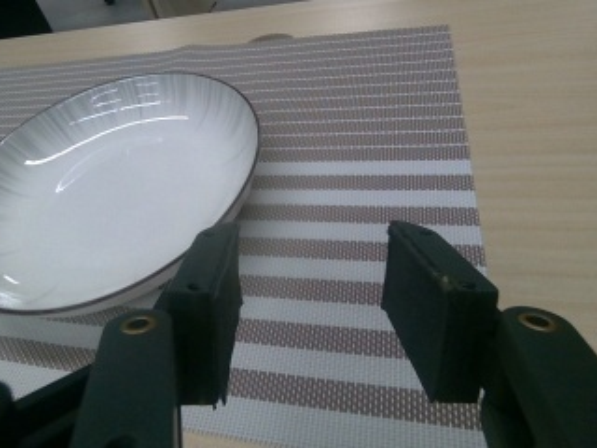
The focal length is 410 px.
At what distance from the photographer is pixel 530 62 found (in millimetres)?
276

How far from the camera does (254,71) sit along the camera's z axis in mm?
321

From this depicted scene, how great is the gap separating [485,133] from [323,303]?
14.1 centimetres

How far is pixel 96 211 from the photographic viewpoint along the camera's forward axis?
0.243 metres

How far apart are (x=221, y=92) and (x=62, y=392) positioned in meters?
0.224

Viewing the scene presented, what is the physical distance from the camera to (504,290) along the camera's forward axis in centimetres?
17.9

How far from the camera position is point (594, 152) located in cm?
22.0

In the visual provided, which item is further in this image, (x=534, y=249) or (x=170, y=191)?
(x=170, y=191)

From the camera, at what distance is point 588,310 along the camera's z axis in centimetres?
16.9

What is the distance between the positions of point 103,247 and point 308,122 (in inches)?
5.90

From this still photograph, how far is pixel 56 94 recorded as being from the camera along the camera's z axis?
35.0cm

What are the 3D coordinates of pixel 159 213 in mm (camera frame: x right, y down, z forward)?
(-82, -6, 234)

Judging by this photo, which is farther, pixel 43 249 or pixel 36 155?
pixel 36 155

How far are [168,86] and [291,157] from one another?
0.341 ft

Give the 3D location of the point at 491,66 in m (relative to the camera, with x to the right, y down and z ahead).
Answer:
(0.129, -0.106, 0.279)

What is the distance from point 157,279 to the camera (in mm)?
171

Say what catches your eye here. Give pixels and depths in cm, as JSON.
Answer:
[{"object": "striped placemat", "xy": [385, 120], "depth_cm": 26.0}]
